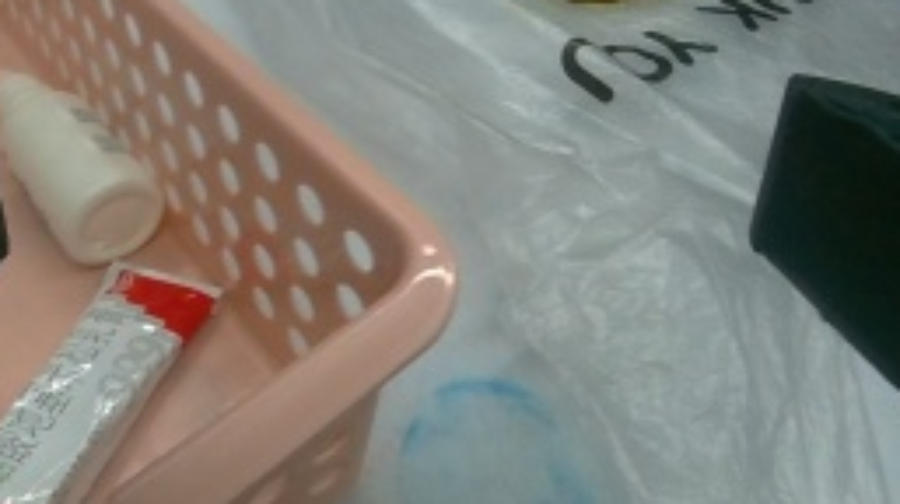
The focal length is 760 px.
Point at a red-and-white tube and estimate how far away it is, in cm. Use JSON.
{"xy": [71, 414], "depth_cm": 17.3}
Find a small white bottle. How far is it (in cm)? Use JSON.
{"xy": [71, 176], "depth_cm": 20.8}
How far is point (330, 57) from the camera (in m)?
0.301
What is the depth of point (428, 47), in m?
0.306
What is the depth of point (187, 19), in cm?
17.3
